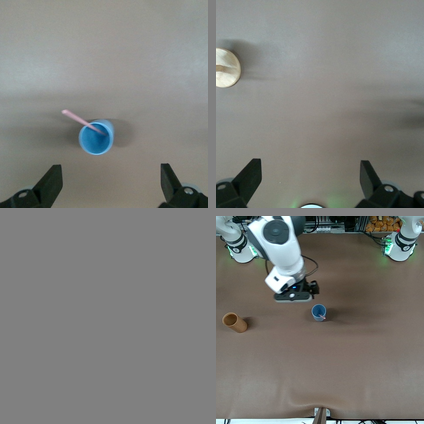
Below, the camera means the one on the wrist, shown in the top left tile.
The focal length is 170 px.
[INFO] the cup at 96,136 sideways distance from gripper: 6.3 cm left
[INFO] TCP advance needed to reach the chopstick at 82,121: 21.9 cm
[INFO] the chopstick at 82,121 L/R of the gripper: Left
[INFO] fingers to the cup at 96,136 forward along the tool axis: 32.6 cm
